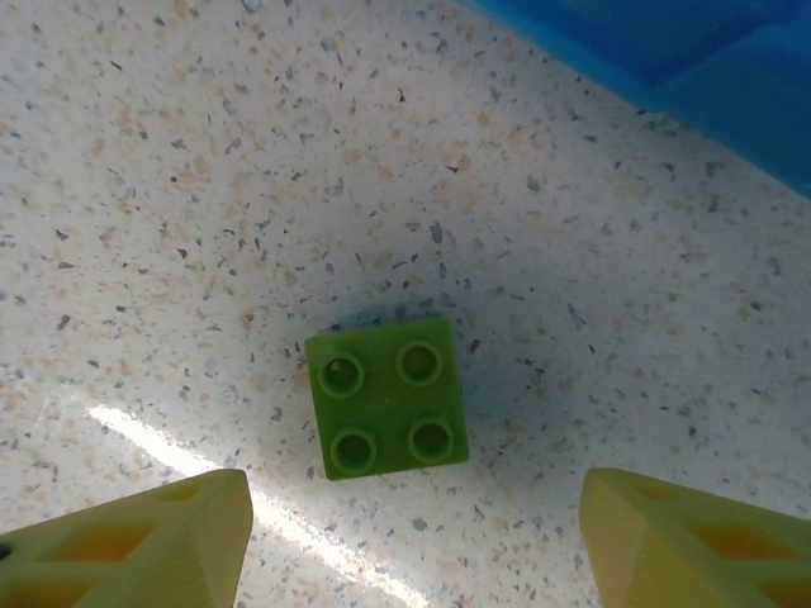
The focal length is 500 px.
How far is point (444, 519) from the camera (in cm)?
12.7
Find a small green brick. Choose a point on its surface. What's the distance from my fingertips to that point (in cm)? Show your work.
Where the fingertips would meet: at (414, 493), depth ≈ 9.3 cm
Small green brick: at (384, 383), depth ≈ 10.5 cm
Forward = object depth - fingertip depth = 10.5 - 9.3 = 1.2 cm
Right of the fingertips ≈ -0.6 cm
Down from the fingertips ≈ -1.9 cm
Straight-line distance = √(forward² + right² + down²) = √(1.2² + (-0.6)² + (-1.9)²) = 2.3 cm
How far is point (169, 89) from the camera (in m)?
0.121
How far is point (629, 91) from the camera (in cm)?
10.0
